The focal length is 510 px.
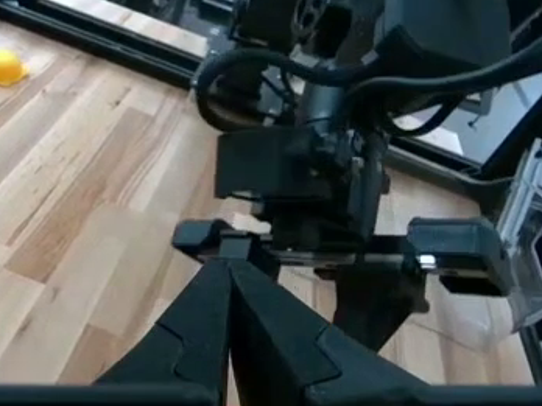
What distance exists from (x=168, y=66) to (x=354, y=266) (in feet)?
1.710

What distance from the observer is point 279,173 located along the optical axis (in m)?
0.243

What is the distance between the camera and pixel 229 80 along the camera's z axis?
2.221ft

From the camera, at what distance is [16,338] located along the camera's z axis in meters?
0.346

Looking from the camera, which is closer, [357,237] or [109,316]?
[357,237]

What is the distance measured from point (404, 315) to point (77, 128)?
420 millimetres

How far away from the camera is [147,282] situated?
0.431 meters

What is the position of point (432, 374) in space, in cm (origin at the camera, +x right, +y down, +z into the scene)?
(14.1, 15.4, 48.3)

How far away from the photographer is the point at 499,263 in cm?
25.0

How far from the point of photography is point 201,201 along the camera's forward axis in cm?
53.6

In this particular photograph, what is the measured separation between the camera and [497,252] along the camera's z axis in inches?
9.77

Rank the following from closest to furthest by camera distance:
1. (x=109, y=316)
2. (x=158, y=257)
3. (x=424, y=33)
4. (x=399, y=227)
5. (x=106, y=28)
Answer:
(x=424, y=33)
(x=109, y=316)
(x=158, y=257)
(x=399, y=227)
(x=106, y=28)

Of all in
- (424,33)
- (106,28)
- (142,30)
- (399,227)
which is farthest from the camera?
(142,30)

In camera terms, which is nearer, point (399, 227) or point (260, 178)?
point (260, 178)

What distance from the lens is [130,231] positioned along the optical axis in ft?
1.529

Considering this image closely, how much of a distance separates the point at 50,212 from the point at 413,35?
0.347 m

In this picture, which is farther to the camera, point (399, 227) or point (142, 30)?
point (142, 30)

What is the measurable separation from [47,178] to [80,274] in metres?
0.123

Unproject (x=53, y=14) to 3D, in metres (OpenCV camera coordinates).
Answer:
(-0.315, -0.275, 0.687)

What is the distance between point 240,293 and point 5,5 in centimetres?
73.0

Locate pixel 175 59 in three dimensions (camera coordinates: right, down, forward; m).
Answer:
(-0.139, -0.207, 0.714)

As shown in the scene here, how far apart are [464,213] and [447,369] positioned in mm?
279

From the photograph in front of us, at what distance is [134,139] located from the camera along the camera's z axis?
0.572 m
